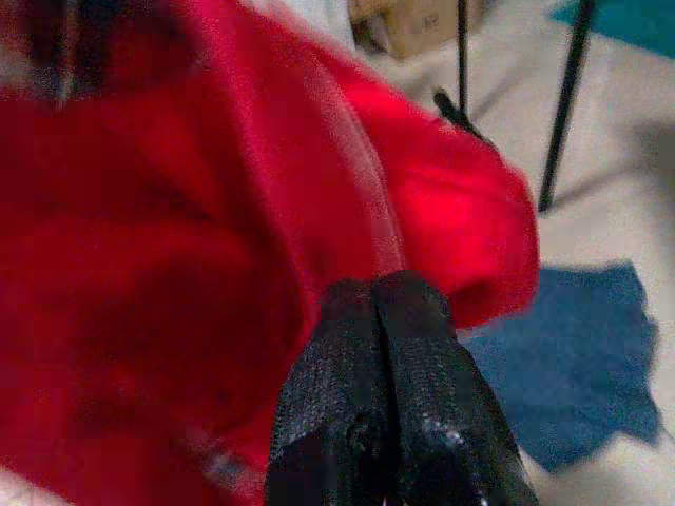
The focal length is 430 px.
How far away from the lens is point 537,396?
0.711m

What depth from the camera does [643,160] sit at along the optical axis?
943 mm

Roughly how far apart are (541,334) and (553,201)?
334 millimetres

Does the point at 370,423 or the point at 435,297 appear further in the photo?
the point at 435,297

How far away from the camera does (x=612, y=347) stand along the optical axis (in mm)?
720

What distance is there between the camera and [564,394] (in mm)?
702

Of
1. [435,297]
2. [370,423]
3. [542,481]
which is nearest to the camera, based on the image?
[370,423]

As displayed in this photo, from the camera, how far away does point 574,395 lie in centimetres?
69.7

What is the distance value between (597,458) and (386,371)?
768mm

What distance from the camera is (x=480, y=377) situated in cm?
6.6

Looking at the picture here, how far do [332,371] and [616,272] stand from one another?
2.981ft

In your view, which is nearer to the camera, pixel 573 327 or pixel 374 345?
pixel 374 345

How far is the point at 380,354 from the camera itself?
0.218ft

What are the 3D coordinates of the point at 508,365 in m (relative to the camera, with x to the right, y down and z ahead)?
(0.305, 0.205, 0.752)

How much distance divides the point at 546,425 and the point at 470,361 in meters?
0.744

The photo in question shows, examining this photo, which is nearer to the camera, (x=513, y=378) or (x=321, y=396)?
(x=321, y=396)

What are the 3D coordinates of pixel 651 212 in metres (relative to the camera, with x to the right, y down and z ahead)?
(0.650, -0.079, 0.870)

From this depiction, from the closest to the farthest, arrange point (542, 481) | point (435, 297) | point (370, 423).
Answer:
1. point (370, 423)
2. point (435, 297)
3. point (542, 481)

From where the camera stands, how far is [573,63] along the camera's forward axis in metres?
0.677

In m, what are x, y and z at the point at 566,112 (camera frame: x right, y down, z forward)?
(0.404, -0.244, 0.740)

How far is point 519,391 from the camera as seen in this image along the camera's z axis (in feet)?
2.375

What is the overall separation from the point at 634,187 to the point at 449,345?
1064 mm
